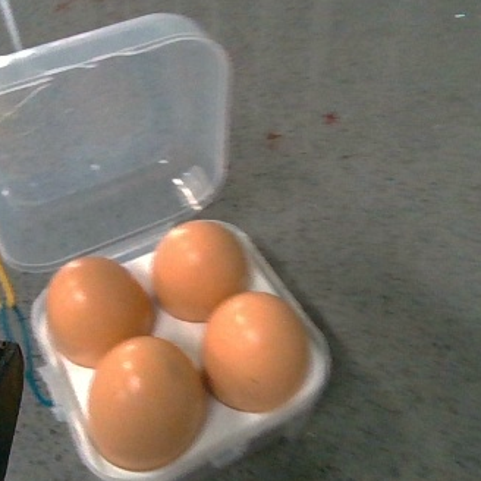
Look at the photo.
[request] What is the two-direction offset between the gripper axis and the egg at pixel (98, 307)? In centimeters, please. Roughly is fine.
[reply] 5 centimeters to the left / 7 centimeters down
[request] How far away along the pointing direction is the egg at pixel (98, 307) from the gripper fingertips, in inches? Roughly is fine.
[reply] roughly 4 inches
